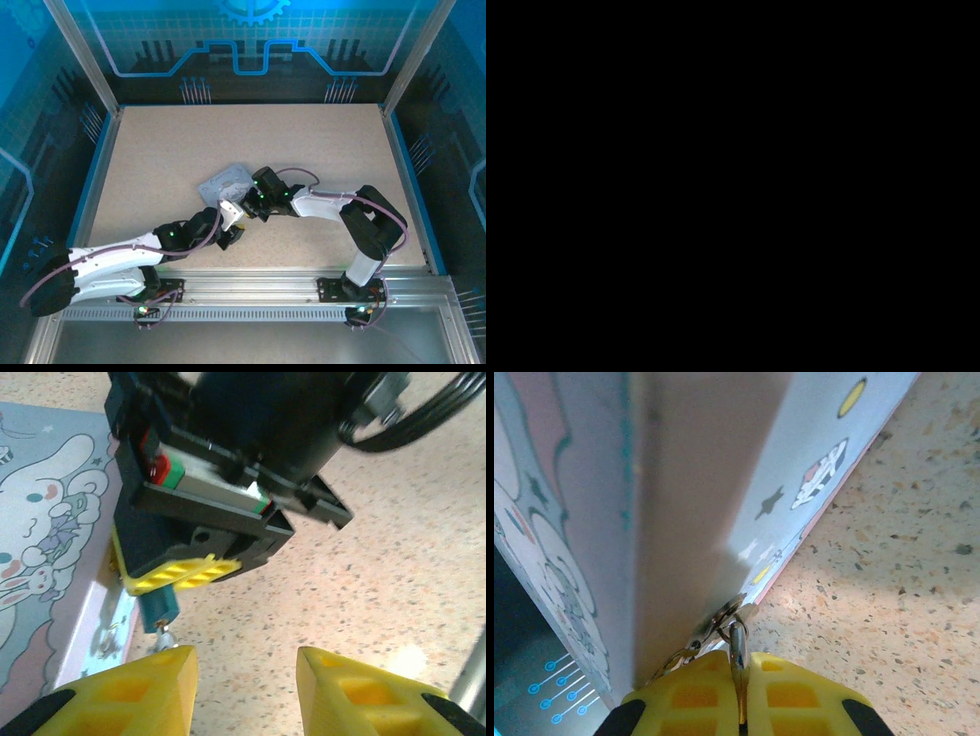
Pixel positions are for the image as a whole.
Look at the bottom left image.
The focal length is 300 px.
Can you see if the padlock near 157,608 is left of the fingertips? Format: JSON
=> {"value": true}
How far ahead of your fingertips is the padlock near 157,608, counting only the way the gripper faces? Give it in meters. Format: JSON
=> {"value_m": 0.049}
